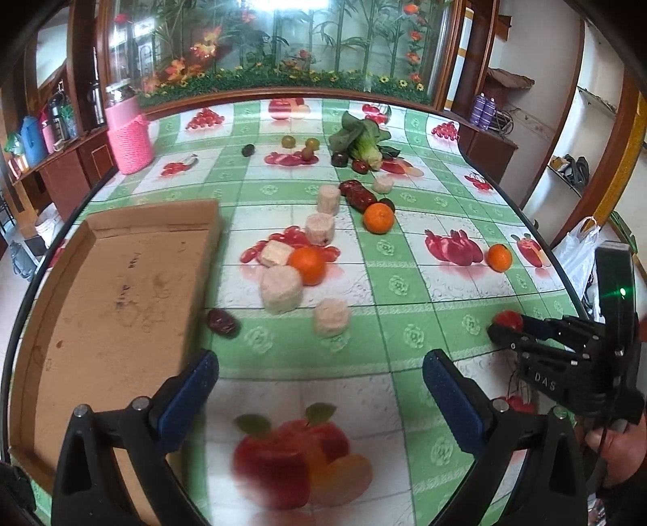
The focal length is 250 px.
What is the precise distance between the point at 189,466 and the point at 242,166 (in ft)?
1.24

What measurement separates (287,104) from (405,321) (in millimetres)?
492

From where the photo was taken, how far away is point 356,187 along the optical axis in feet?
0.91

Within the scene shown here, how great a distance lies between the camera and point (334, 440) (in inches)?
5.41

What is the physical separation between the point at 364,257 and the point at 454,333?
11.2 cm

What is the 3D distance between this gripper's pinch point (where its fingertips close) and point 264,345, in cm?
6.3

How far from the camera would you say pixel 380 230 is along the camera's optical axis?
0.831ft

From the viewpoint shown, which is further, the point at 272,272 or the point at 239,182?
the point at 239,182

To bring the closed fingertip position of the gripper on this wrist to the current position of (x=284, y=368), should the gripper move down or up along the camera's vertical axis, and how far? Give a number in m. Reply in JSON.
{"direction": "down", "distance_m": 0.028}

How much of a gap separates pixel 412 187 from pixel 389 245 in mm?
156

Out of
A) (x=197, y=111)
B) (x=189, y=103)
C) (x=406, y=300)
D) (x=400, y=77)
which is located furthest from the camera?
(x=400, y=77)

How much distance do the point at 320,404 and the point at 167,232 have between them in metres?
0.23

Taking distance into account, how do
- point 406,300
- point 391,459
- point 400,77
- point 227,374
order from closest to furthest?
point 391,459 → point 227,374 → point 406,300 → point 400,77

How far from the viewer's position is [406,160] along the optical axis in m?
0.41

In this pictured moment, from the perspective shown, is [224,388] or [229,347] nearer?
[224,388]

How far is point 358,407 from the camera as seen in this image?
15.3 cm

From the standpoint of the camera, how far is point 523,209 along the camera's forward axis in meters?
0.95

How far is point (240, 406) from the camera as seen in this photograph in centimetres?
14.6

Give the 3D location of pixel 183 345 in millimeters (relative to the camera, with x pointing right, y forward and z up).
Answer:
(-87, 138, -42)

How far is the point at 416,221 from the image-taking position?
29.0cm

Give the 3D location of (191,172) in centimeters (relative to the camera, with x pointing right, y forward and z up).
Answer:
(-19.9, 32.6, 16.6)

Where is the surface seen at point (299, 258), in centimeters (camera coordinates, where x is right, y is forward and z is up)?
(-1.6, 19.7, 1.7)

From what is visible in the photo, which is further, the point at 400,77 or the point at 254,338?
the point at 400,77

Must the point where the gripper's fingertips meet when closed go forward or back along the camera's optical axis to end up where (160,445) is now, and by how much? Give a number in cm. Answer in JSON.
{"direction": "back", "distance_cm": 7.8}

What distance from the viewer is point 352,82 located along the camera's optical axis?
0.95 m

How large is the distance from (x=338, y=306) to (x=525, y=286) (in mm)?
264

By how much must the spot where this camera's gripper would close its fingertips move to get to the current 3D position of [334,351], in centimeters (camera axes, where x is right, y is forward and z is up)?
(1.1, 4.8, -1.9)
